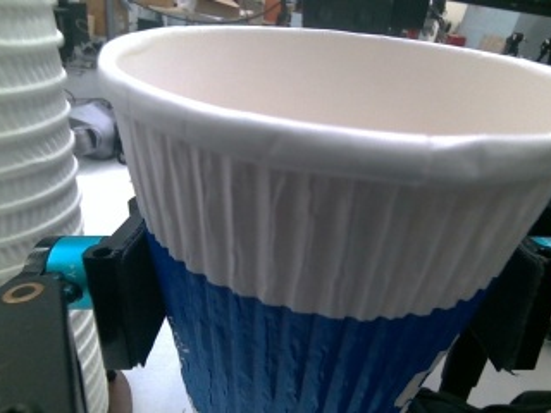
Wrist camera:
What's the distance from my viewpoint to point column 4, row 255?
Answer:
The camera is 15.3cm from point column 4, row 255.
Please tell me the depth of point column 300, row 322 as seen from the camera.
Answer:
I'd say 6.5cm.
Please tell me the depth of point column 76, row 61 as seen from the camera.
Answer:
Somewhere near 374.7cm.
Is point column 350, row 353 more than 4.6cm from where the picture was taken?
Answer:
yep
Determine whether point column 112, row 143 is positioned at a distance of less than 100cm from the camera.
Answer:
nope
